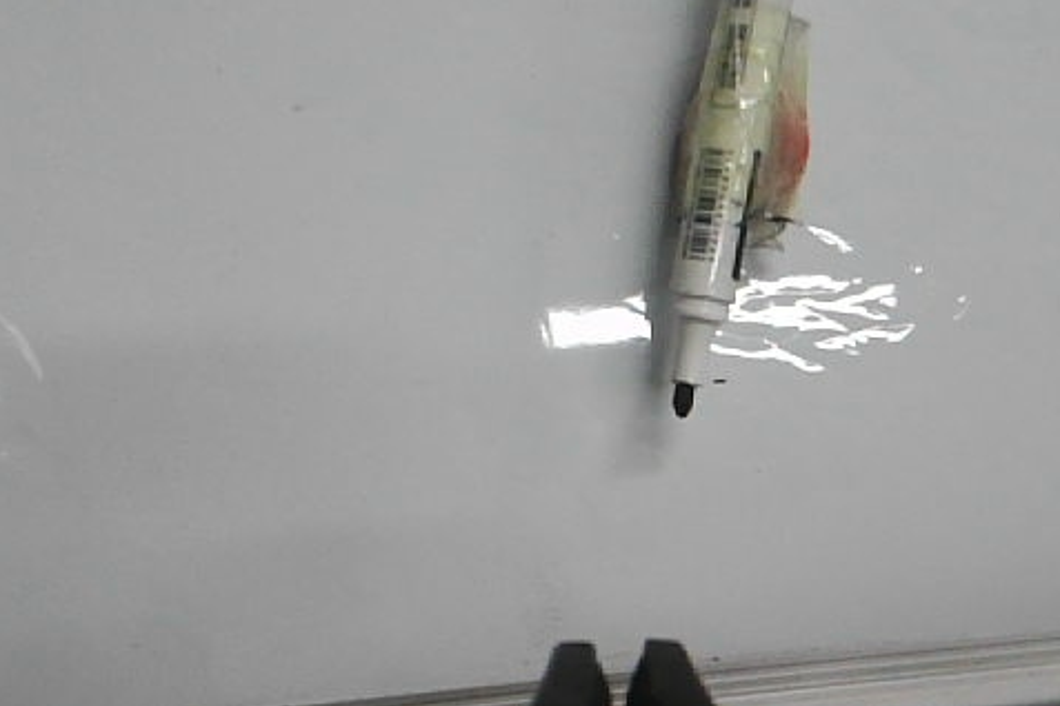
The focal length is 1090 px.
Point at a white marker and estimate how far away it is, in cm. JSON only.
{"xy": [732, 112], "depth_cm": 22.8}
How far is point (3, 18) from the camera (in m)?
0.229
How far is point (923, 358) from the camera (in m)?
0.264
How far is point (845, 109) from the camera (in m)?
0.256
